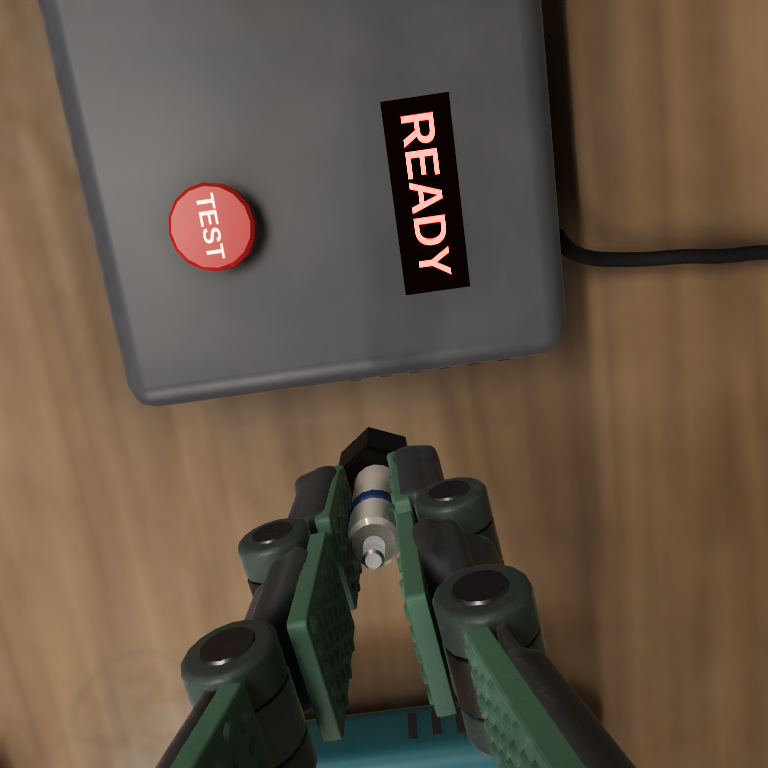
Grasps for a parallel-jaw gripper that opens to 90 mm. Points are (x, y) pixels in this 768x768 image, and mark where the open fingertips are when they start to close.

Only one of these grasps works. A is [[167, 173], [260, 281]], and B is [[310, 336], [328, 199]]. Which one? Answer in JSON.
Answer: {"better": "A", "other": "misses"}

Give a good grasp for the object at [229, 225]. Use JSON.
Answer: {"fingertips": [[210, 149], [222, 301]]}

